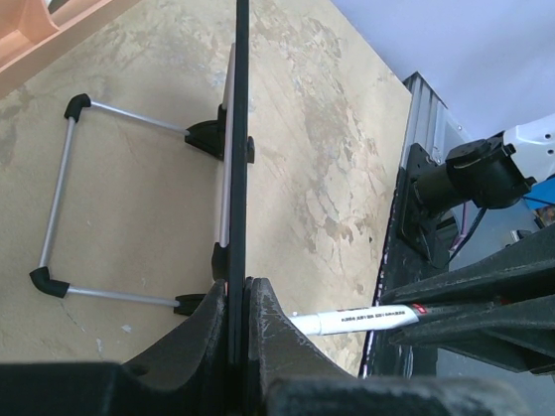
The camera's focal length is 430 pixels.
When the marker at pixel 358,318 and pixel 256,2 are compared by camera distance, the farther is pixel 256,2.
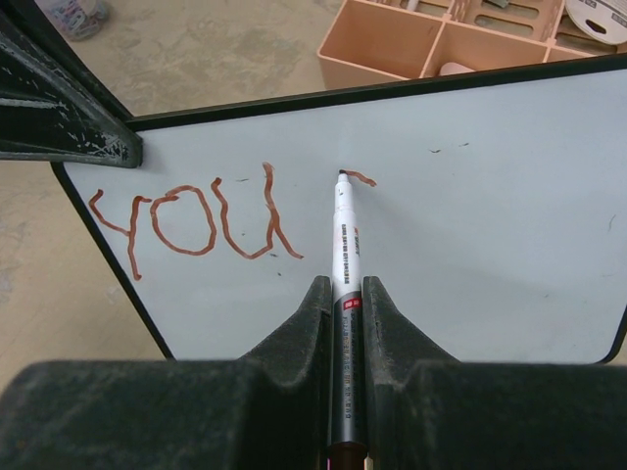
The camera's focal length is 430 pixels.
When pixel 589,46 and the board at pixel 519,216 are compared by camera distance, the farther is pixel 589,46.
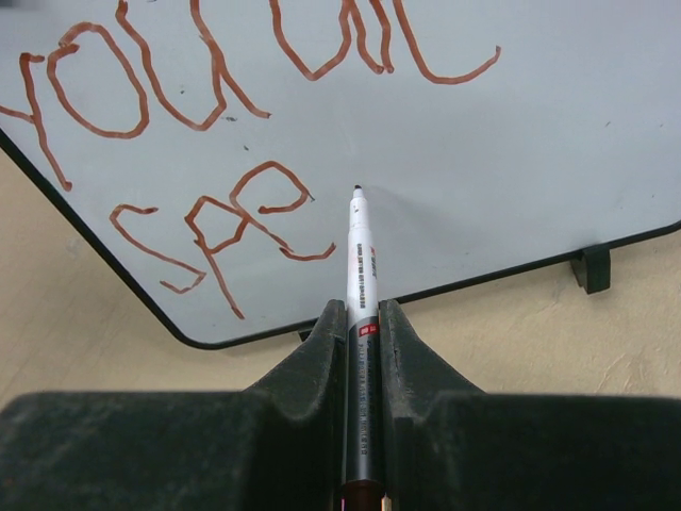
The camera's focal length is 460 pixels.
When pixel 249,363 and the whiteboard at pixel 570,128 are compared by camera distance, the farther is pixel 249,363.
